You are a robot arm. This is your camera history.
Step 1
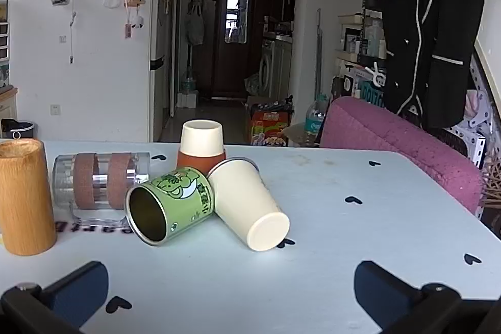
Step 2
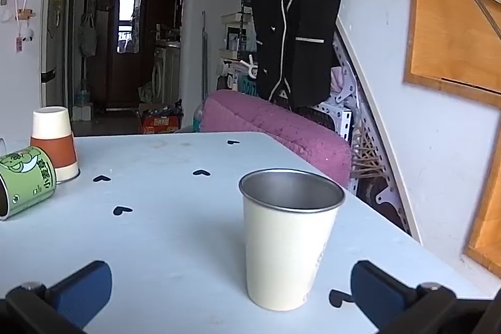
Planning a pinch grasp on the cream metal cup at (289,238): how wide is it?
2.6 inches.

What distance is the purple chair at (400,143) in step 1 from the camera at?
34.0 inches.

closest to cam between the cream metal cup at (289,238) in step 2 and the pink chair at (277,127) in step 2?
The cream metal cup.

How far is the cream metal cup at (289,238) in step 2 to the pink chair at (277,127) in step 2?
25.5 inches.

